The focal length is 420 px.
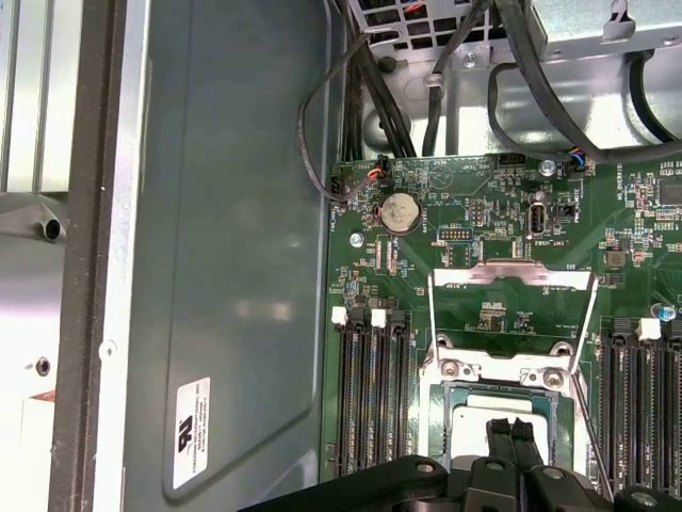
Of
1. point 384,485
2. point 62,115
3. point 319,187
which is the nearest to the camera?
point 384,485

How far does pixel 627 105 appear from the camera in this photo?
0.205 m

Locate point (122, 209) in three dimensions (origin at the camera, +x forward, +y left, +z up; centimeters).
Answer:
(10.2, 5.3, 1.3)

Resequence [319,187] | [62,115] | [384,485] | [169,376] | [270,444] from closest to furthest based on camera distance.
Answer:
[384,485]
[169,376]
[270,444]
[319,187]
[62,115]

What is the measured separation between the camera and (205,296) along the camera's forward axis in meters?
0.133

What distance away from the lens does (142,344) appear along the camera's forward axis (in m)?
0.108

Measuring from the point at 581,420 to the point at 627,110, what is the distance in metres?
0.151

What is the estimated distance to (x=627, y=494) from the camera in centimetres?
9.4

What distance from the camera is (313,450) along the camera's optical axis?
0.222 metres

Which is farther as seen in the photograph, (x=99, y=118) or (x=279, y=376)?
(x=279, y=376)

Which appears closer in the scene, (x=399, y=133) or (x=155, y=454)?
(x=155, y=454)

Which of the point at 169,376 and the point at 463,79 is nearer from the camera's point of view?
the point at 169,376

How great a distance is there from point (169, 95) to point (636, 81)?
8.35 inches

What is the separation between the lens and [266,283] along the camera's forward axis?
174mm

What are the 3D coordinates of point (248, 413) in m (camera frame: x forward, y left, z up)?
(0.159, 0.034, -0.056)

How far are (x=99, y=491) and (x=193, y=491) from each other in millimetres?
37

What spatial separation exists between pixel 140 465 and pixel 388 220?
154 mm

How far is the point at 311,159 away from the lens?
0.699 feet

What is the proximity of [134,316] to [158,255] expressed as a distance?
0.017 meters

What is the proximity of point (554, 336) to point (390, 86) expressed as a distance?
0.159 metres

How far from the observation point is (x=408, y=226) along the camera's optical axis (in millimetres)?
215

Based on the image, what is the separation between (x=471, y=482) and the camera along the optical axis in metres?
0.094

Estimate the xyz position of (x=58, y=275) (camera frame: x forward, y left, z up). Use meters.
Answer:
(0.278, 0.187, -0.008)
